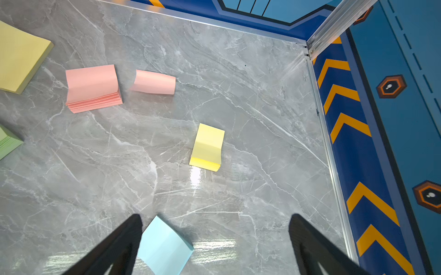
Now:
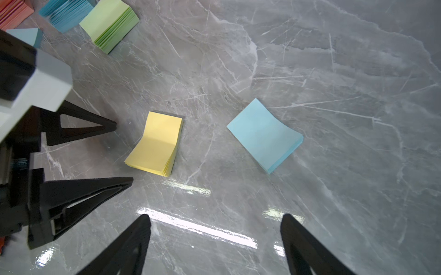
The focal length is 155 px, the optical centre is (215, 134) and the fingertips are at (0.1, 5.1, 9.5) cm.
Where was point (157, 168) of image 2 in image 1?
out of view
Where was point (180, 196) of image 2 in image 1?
out of view
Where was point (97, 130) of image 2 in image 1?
out of view
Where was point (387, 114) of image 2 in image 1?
[245, 208]
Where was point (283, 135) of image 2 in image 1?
[181, 247]
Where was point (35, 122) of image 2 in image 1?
out of view
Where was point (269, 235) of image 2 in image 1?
out of view
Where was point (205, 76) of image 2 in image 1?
[107, 199]
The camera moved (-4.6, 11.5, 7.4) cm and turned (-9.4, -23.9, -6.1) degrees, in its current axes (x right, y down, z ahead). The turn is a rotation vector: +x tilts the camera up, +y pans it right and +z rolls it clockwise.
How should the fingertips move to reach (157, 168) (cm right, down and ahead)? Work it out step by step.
Same point in image 1: out of view, so can't triangulate
Depth by eye ≈ 19.1 cm
Right of the camera ≈ -7.2 cm
Down from the camera ≈ 3.9 cm
Offset = (right, down, depth) - fingertips = (-7.2, 3.9, 19.1) - (0.1, 5.1, 9.5) = (-7.3, -1.2, 9.6) cm
Between the fingers? no
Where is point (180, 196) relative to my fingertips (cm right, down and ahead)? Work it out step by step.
Same point in image 1: out of view, so can't triangulate
Depth by eye ≈ 20.9 cm
Right of the camera ≈ -4.8 cm
Down from the camera ≈ 7.9 cm
Offset = (right, down, depth) - fingertips = (-4.8, 7.9, 20.9) - (0.1, 5.1, 9.5) = (-4.9, 2.8, 11.4) cm
Between the fingers? no
